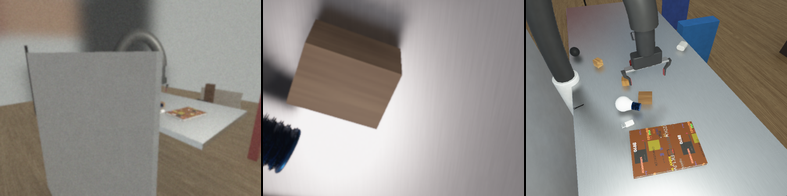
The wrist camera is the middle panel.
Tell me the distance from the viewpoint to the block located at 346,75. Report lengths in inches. 6.6 in
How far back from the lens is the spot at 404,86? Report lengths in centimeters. 20.3 cm
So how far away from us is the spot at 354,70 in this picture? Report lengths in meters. 0.166 m
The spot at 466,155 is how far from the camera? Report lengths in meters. 0.233 m
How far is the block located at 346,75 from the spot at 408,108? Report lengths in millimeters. 56 mm
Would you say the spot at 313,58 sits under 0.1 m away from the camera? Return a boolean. false
